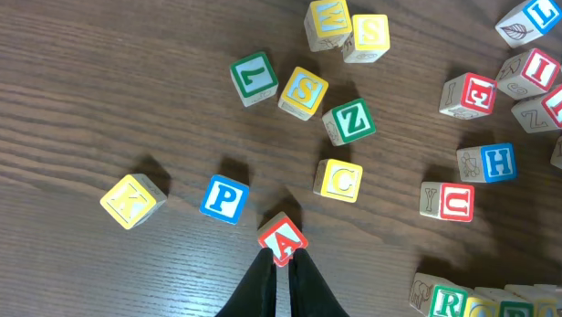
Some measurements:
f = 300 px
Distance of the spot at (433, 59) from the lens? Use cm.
Estimated at 28.0 centimetres.
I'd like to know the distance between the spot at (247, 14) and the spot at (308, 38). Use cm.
Approximately 5.9 centimetres.
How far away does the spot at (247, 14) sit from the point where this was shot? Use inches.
The camera is 10.4 inches from the spot at (247, 14).
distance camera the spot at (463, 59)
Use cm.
Its depth is about 28.3 centimetres.
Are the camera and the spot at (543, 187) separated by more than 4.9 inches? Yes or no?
yes
